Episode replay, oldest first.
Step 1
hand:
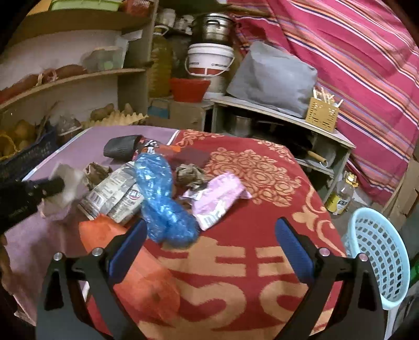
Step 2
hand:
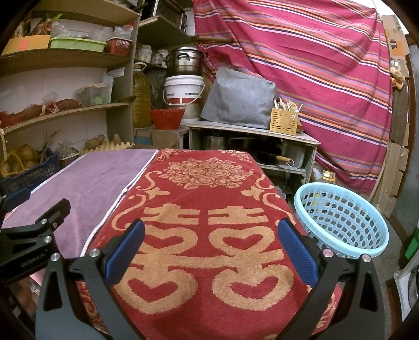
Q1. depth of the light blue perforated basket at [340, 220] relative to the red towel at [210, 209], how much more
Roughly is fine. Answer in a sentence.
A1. Compared with the red towel at [210, 209], the light blue perforated basket at [340, 220] is farther from the lens by 4 cm.

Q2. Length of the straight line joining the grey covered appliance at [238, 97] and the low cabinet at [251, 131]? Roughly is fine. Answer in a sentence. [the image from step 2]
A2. The distance of the grey covered appliance at [238, 97] from the low cabinet at [251, 131] is about 24 cm.

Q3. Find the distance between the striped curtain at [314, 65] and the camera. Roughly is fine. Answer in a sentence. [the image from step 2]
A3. Looking through the camera, the striped curtain at [314, 65] is about 83 cm away.

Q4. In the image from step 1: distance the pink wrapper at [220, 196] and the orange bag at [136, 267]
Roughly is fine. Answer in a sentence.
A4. A straight line from the pink wrapper at [220, 196] to the orange bag at [136, 267] would be 14 cm long.

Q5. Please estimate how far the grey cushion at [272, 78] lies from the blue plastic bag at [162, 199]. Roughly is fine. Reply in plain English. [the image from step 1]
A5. Straight-line distance, the grey cushion at [272, 78] to the blue plastic bag at [162, 199]: 80 cm.

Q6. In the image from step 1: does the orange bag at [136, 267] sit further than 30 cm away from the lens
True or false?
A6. false

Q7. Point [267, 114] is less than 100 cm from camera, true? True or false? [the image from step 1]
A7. true

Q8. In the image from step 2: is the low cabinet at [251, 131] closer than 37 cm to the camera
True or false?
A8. false

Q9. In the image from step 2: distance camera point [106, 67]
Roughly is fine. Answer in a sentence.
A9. In camera coordinates, point [106, 67] has a depth of 75 cm.

